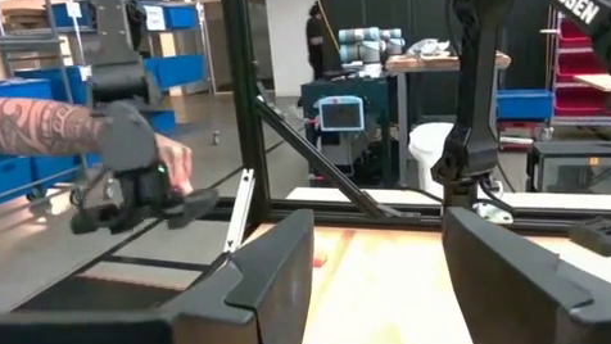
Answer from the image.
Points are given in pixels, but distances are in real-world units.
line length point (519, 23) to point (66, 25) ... 12.4 feet
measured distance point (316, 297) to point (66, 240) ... 9.1 feet
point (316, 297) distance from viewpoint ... 1.8 feet
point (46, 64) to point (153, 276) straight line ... 6.9 feet
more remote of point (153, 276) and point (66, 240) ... point (66, 240)
